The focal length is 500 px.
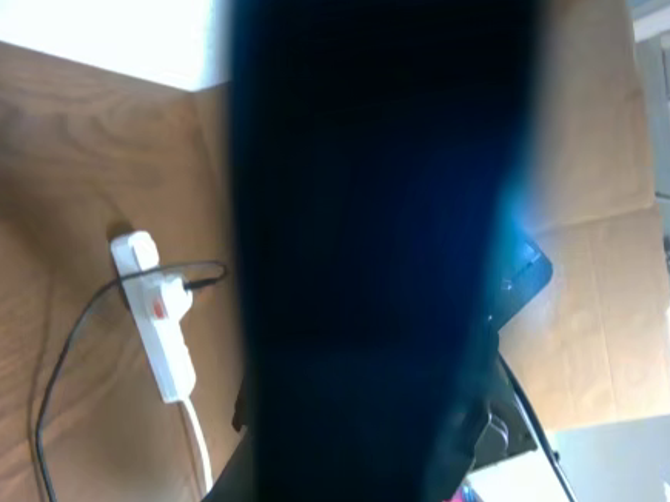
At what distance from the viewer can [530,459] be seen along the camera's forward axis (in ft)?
1.02

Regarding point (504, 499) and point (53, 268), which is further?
point (53, 268)

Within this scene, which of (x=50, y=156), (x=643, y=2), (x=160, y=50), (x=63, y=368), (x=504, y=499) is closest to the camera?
(x=504, y=499)

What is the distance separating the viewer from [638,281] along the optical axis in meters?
0.92

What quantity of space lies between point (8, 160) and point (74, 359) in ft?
0.62

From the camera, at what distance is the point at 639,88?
0.85 metres

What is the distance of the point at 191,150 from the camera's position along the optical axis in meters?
0.90

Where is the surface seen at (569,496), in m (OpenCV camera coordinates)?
(0.155, 0.163, 0.335)

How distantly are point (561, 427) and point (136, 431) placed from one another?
32.42 inches

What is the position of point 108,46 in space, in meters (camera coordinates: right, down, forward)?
(-0.269, -0.242, 0.579)

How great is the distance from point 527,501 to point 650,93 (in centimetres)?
323.8

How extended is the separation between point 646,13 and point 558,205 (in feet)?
7.39

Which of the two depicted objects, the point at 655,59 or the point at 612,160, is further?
the point at 655,59

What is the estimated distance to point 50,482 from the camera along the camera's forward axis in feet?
1.30

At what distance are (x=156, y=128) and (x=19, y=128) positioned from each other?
0.32 m

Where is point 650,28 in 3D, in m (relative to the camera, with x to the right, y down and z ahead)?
(1.740, -1.229, 2.785)

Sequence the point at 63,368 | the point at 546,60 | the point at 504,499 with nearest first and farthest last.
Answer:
the point at 504,499, the point at 63,368, the point at 546,60

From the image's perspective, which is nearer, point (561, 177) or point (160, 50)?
point (160, 50)

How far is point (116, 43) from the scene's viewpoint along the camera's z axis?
57.8cm

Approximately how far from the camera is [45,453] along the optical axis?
1.301 ft

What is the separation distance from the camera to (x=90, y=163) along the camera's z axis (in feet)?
1.82

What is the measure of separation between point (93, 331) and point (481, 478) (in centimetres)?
38.4

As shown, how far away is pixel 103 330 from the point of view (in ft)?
1.69
